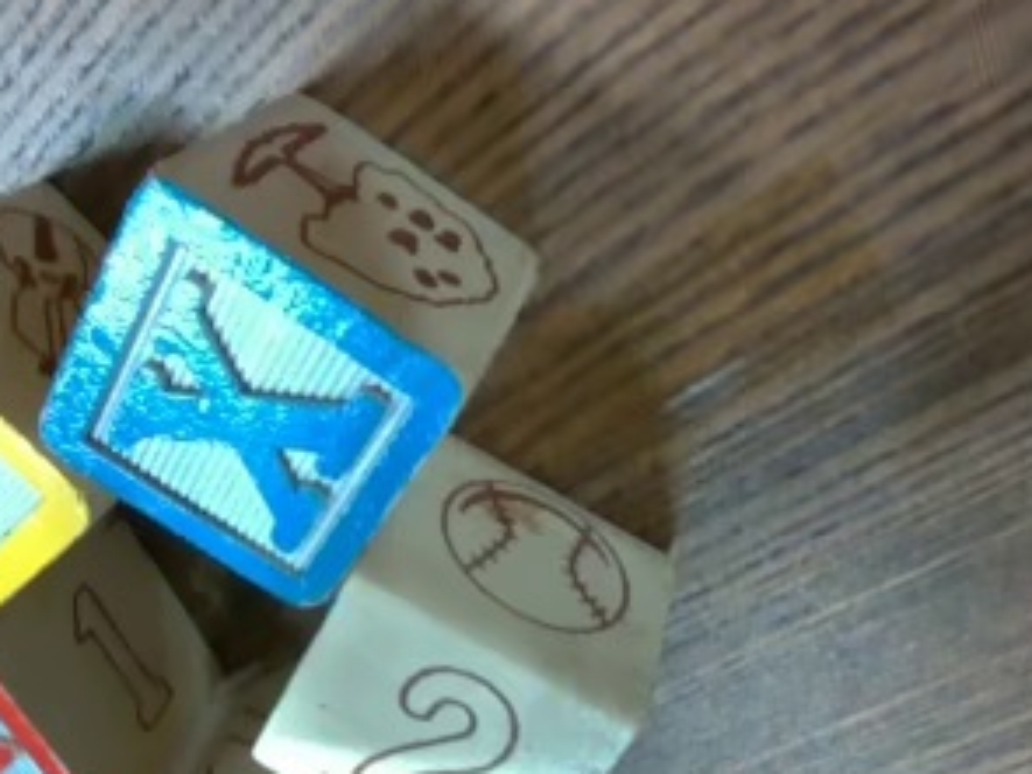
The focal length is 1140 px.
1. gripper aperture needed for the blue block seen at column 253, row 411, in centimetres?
2.9 centimetres
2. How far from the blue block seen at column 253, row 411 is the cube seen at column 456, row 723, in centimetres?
3.5 centimetres
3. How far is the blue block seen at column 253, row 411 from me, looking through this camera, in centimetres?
9.3 centimetres
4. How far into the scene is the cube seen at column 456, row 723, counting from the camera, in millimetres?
107 millimetres
